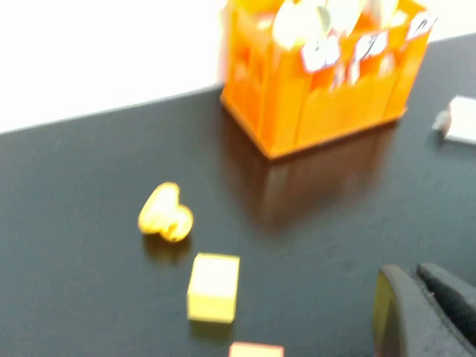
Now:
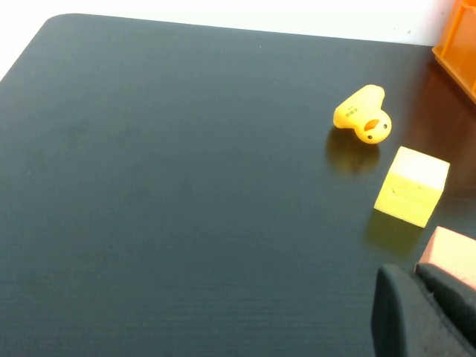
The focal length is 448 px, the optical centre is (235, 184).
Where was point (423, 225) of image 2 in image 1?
[230, 322]
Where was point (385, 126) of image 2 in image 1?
[185, 223]
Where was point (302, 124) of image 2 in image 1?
[113, 236]
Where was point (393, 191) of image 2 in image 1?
[198, 304]
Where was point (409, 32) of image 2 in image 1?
[199, 82]
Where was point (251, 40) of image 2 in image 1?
[46, 135]
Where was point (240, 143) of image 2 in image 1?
[54, 285]
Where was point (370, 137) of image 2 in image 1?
[174, 238]
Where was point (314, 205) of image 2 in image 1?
[136, 337]
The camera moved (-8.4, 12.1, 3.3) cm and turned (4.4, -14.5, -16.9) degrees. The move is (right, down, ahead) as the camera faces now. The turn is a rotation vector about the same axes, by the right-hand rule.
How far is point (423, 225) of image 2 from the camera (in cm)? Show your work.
In image 1: (230, 322)
Lens distortion: small
Corrected for the turn = (230, 322) rotated by (-4.4, 14.5, 16.9) degrees = (298, 372)
Parallax in y = 372 - 225 = 147 px
Pixels from centre = 372 - 184 = 188 px
Depth = (focal length × move down - pixels from centre × move ahead) / parallax = (448 × 12.1 - 188 × 3.3) / 147 = (5420.8 - 620.4) / 147 = 4800.4 / 147 = 32.7 cm
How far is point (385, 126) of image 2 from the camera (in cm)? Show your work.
In image 1: (185, 223)
Lens distortion: small
Corrected for the turn = (185, 223) rotated by (-4.4, 14.5, 16.9) degrees = (283, 258)
Parallax in y = 258 - 126 = 132 px
Pixels from centre = 258 - 184 = 74 px
Depth = (focal length × move down - pixels from centre × move ahead) / parallax = (448 × 12.1 - 74 × 3.3) / 132 = (5420.8 - 244.2) / 132 = 5176.6 / 132 = 39.2 cm
